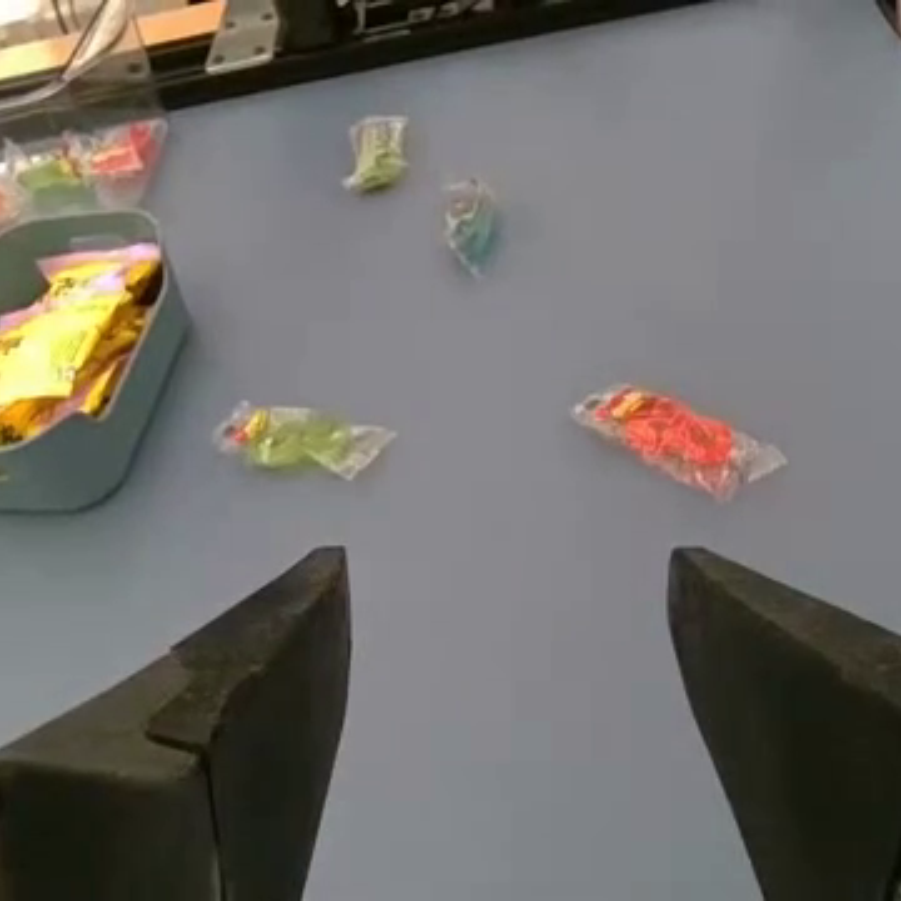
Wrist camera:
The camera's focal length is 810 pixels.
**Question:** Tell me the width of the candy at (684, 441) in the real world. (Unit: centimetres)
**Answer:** 2.8

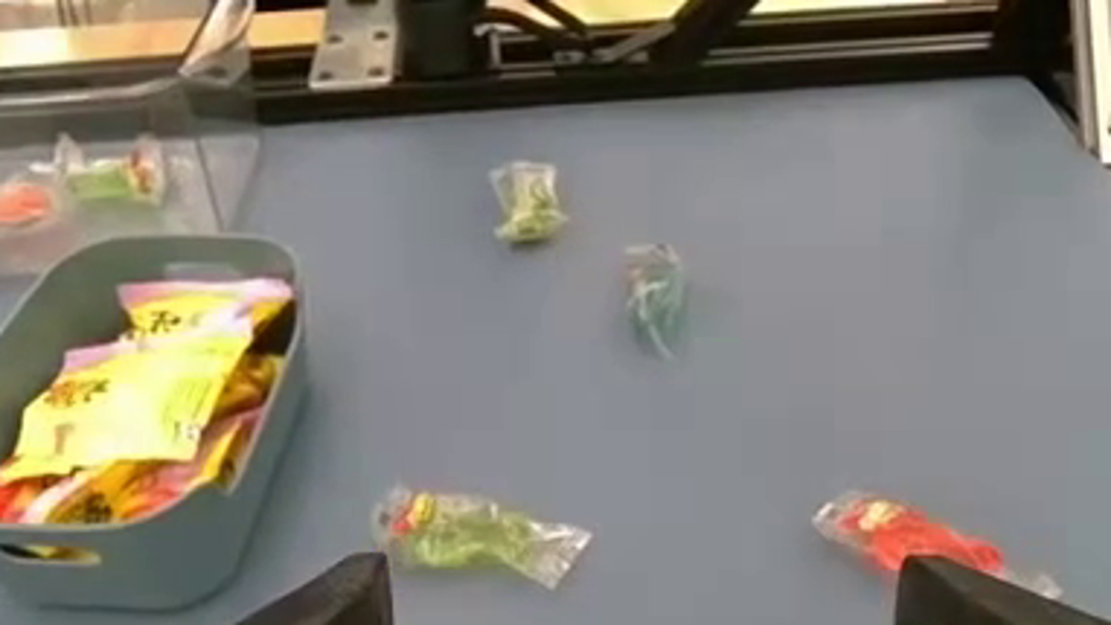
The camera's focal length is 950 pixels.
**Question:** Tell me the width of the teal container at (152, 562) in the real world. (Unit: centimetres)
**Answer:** 16.4

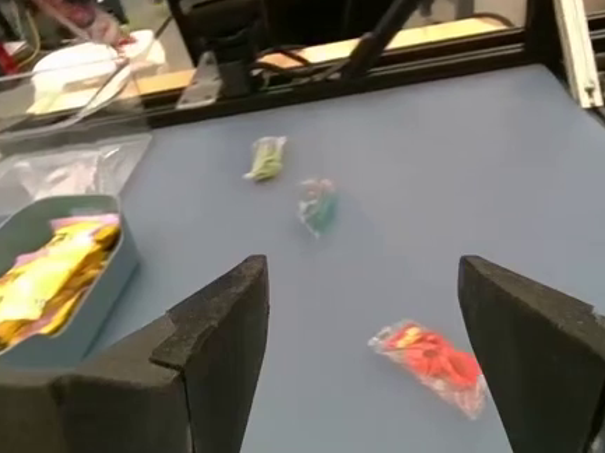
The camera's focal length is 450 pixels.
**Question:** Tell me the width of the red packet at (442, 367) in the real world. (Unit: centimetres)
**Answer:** 2.8

